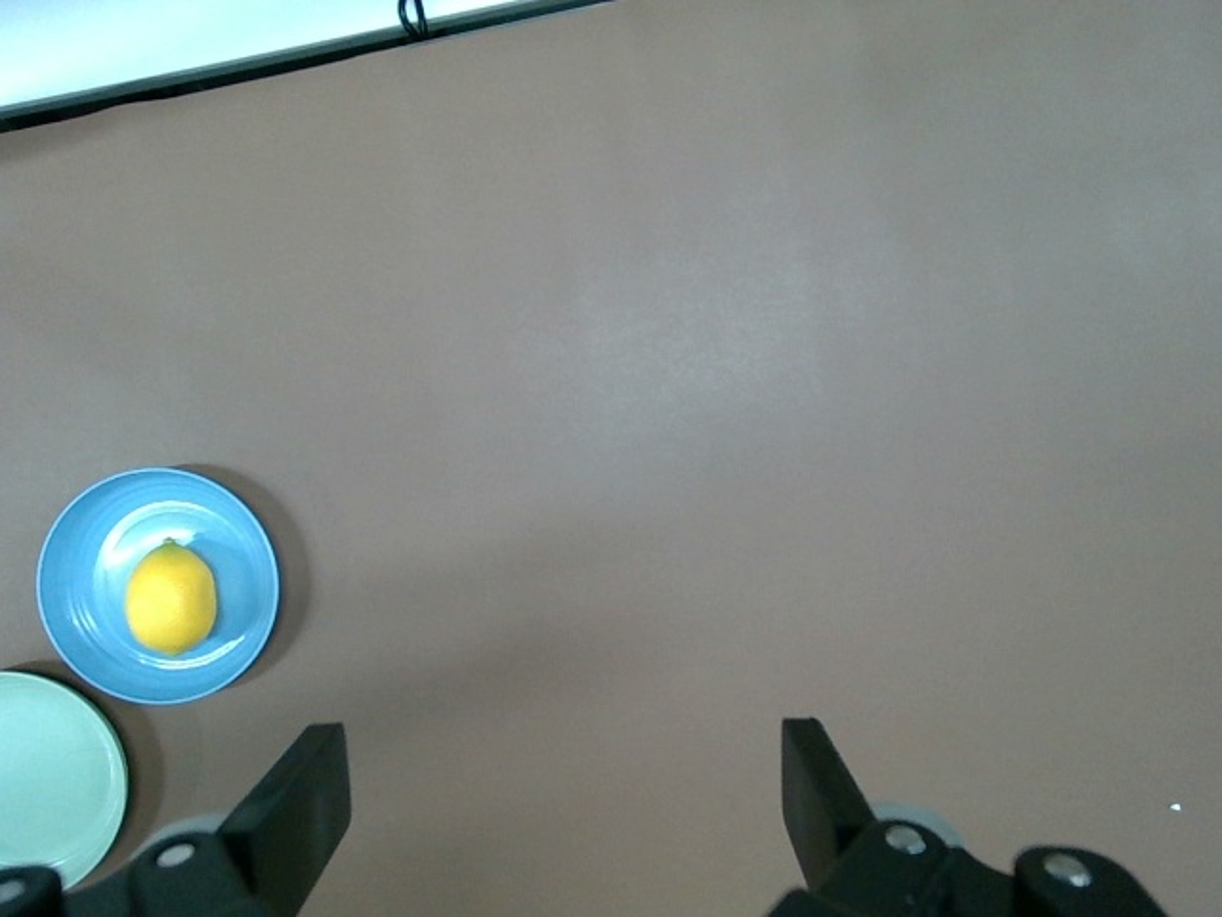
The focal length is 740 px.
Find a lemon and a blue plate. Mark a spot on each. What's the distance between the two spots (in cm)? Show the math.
Lemon: at (168, 598), depth ~ 57.1 cm
Blue plate: at (77, 572), depth ~ 61.0 cm
Difference across the image ~ 10.2 cm
Depth difference = 61.0 - 57.1 = 3.9 cm
Straight-line distance = sqrt(difference across the image**2 + depth difference**2) = sqrt(10.2**2 + 3.9**2) = 10.9 cm
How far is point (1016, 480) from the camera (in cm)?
64.3
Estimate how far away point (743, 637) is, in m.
0.641
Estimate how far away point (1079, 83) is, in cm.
63.5
